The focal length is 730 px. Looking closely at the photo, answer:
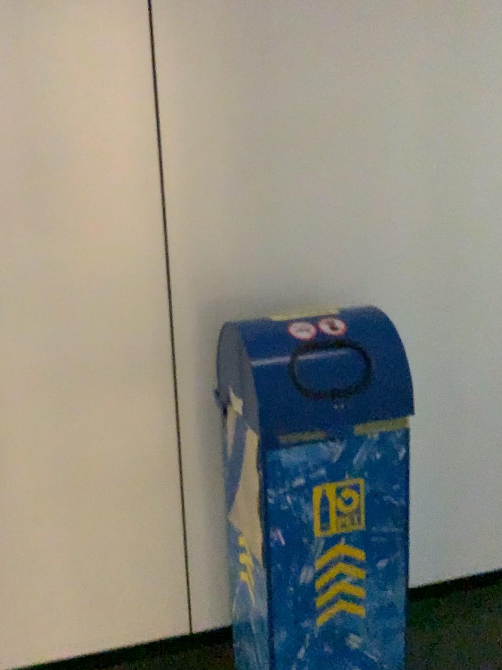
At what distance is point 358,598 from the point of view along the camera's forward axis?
1823mm

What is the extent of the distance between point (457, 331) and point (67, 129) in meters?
1.27

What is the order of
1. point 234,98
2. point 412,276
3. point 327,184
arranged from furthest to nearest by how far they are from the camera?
point 412,276, point 327,184, point 234,98

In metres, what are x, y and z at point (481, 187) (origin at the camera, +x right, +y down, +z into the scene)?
(0.67, -0.43, 2.13)

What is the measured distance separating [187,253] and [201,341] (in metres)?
0.25

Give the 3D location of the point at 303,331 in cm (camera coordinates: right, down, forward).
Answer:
(12, -1, 170)

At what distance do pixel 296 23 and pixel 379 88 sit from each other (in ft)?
0.94

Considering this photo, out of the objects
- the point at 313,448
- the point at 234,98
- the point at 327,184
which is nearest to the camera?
the point at 313,448

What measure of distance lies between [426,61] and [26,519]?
65.5 inches

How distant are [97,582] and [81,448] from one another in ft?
1.38

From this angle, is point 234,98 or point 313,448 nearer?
point 313,448

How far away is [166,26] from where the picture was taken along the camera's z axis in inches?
69.9

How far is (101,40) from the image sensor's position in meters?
1.75

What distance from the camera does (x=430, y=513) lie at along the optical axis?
2394mm

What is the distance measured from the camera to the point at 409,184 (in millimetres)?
2063

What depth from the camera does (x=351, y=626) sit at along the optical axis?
6.03ft

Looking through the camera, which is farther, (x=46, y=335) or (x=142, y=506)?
(x=142, y=506)

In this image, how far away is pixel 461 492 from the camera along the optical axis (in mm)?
2399

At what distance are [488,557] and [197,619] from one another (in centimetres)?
99

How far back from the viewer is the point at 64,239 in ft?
6.09

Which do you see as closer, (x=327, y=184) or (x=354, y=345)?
(x=354, y=345)

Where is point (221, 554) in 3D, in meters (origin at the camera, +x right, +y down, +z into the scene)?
(-0.09, 0.65, 2.23)

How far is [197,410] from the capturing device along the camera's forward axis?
6.86ft
